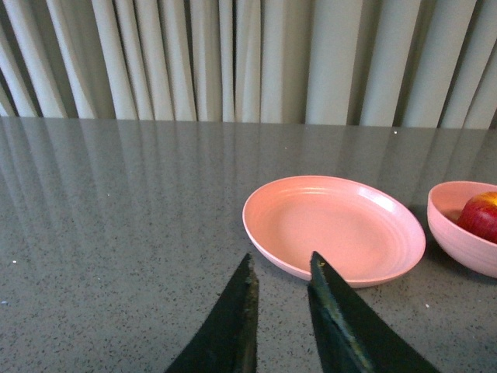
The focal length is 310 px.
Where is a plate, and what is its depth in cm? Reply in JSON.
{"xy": [335, 227], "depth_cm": 36.5}
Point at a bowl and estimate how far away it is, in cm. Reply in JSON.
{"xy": [459, 237], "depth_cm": 28.1}
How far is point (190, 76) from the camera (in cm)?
67.8
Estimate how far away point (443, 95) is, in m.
0.68
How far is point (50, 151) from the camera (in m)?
0.56
